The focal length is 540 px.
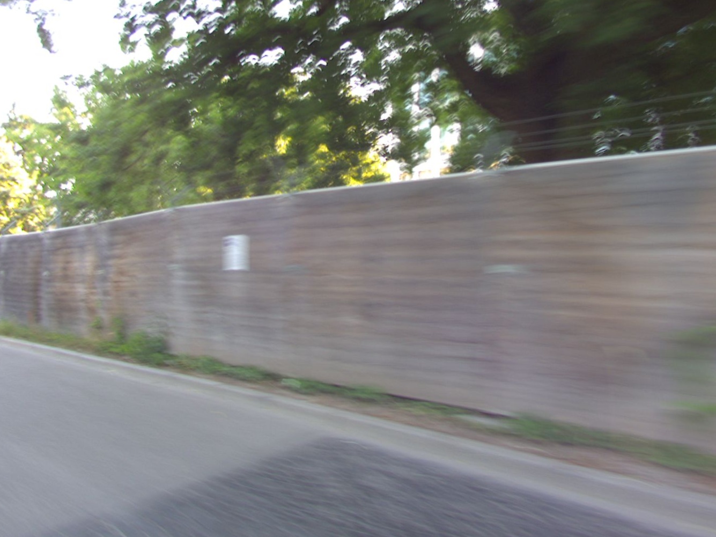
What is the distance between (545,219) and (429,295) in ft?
3.99

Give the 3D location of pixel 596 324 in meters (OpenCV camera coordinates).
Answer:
(1.79, 0.41, 4.21)

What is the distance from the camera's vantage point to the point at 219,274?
676 centimetres

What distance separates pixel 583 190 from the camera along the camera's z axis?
4244mm

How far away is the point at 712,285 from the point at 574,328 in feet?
3.04

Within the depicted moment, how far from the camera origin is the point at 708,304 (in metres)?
3.82

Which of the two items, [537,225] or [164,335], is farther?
[164,335]

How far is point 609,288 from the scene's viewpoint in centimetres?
417

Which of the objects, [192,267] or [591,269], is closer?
[591,269]

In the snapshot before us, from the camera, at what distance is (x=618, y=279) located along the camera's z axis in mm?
4122

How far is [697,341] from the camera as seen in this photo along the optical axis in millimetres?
3845

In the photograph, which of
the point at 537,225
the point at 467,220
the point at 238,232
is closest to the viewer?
the point at 537,225

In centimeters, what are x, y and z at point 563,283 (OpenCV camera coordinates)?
(160, 11, 436)

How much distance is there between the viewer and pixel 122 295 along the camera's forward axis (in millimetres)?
8414

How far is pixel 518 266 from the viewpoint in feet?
15.0

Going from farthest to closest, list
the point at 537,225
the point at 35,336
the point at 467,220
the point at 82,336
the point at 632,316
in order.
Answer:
1. the point at 35,336
2. the point at 82,336
3. the point at 467,220
4. the point at 537,225
5. the point at 632,316

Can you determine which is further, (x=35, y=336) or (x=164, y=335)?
(x=35, y=336)

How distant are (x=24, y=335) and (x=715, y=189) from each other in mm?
11605

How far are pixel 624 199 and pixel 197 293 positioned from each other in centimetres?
515

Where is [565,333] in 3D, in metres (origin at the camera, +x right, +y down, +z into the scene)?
(1.60, 0.49, 4.33)

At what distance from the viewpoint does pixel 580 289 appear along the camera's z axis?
4302 millimetres

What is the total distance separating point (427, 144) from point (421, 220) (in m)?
10.2

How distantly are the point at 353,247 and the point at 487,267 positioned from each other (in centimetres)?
143
